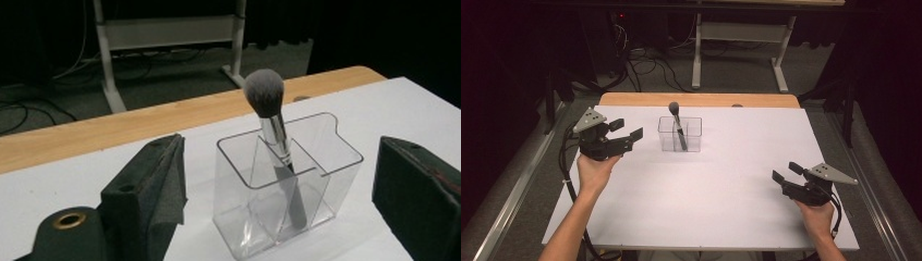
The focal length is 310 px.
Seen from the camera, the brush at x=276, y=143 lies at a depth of 0.27 m.
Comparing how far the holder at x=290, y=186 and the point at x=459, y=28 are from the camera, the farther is the point at x=459, y=28.
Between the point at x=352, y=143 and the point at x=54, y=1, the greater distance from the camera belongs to the point at x=54, y=1.
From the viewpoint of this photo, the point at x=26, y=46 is 1.36 m away.
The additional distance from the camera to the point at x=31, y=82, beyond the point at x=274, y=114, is 1.21 m.
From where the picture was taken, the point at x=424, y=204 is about 0.07 m away.
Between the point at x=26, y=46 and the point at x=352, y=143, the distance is 1.41 m.
